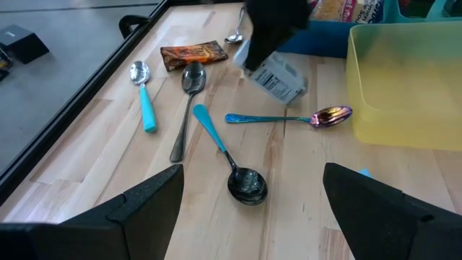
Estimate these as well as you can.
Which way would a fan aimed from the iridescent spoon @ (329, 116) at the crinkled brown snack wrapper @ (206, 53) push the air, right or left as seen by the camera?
Left.
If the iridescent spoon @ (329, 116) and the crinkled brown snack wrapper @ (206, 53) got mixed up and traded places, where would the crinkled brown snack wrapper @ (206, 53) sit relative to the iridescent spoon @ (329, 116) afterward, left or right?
Right.
